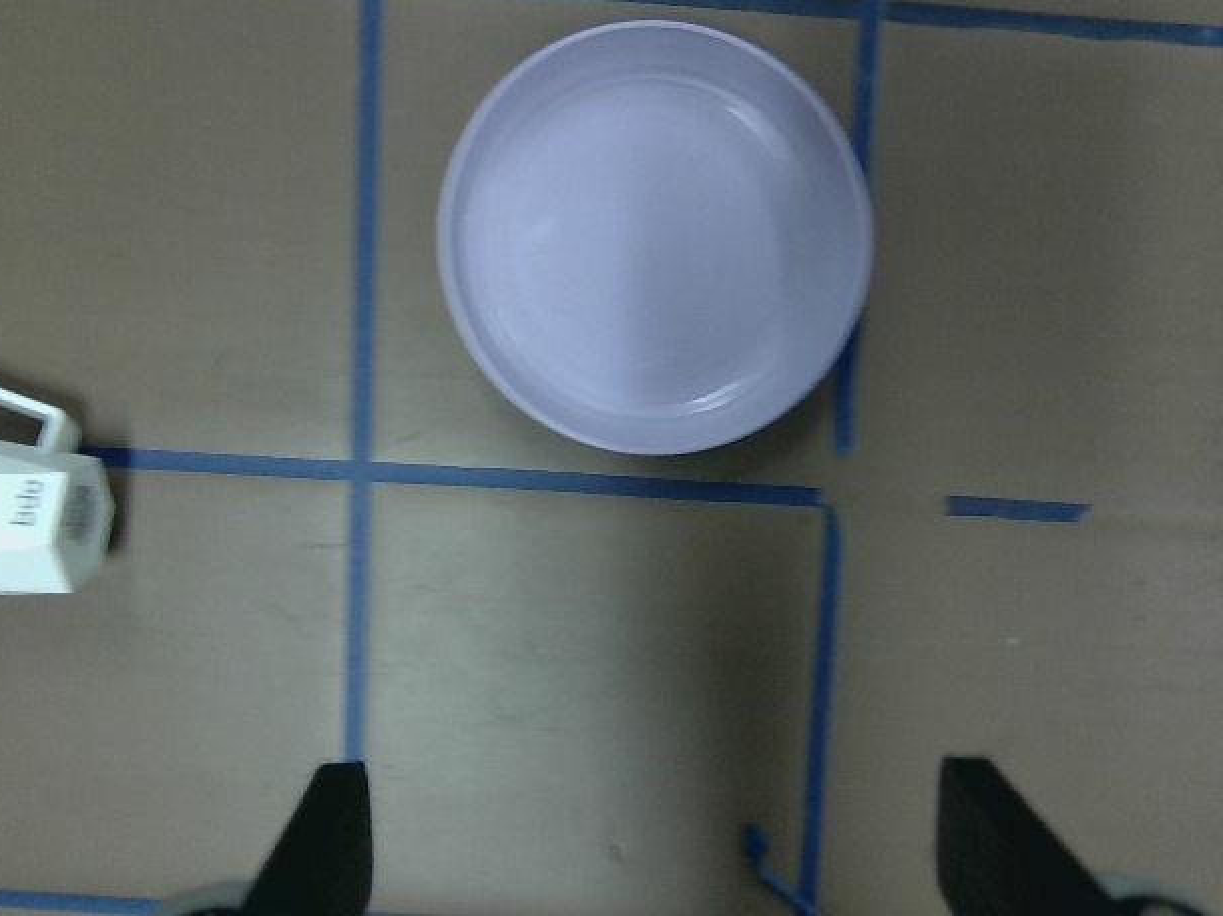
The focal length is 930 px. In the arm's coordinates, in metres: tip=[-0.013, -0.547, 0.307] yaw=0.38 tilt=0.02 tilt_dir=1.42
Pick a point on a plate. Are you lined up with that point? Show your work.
Plate: at (653, 213)
Going straight down, the gripper lands at: (605, 494)
Error right in the image ~ 0.026 m
Error up in the image ~ 0.139 m
Image right, in the arm's axes = (cos(yaw), sin(yaw)) = (cos(0.38), sin(0.38)) = (0.929, 0.371)
Image up, in the arm's axes = (-sin(yaw), cos(yaw)) = (-0.371, 0.929)
Move = error right * image right + error up * image up = 0.026 * (0.929, 0.371) + 0.139 * (-0.371, 0.929) = (-0.027, 0.139) m
New position = tip + move = (-0.013, -0.547) + (-0.027, 0.139) = (-0.040, -0.408) m
Length of the move = sqrt((-0.027)**2 + 0.139**2) = 0.142 m
Lined up (within 0.02 m)? 0.142 >= 0.02, so no
